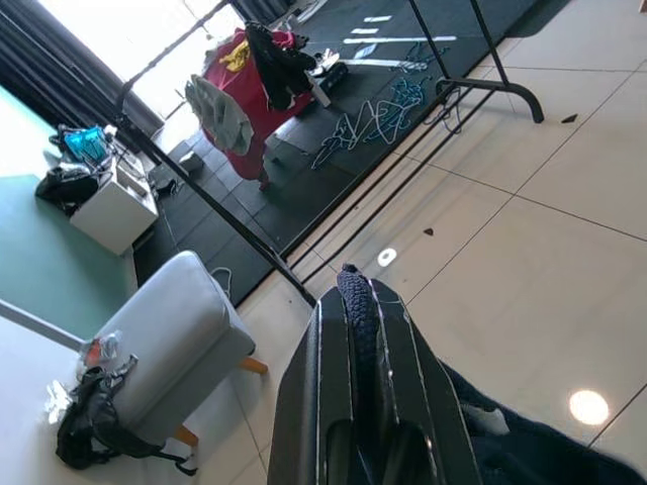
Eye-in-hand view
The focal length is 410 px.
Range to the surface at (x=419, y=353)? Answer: 0.076 metres from the camera.
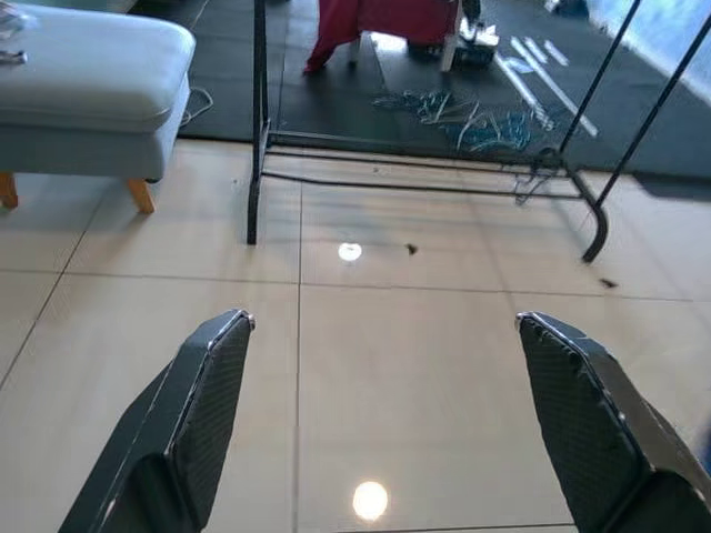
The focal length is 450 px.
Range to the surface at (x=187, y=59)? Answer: 1.196 metres from the camera.
